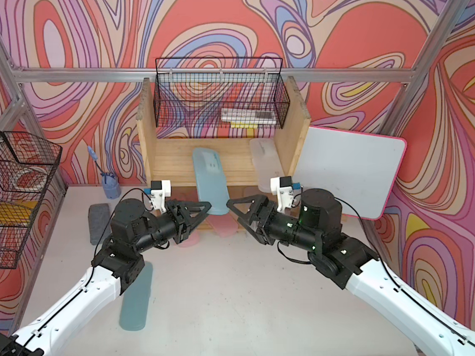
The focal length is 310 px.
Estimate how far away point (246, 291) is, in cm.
94.4
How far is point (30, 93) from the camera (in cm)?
96.2
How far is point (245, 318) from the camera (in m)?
0.89
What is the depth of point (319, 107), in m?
1.02
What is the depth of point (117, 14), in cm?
81.7
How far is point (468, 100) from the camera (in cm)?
75.6
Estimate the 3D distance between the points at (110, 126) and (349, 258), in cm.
87.3
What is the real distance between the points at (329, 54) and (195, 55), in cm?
38.8
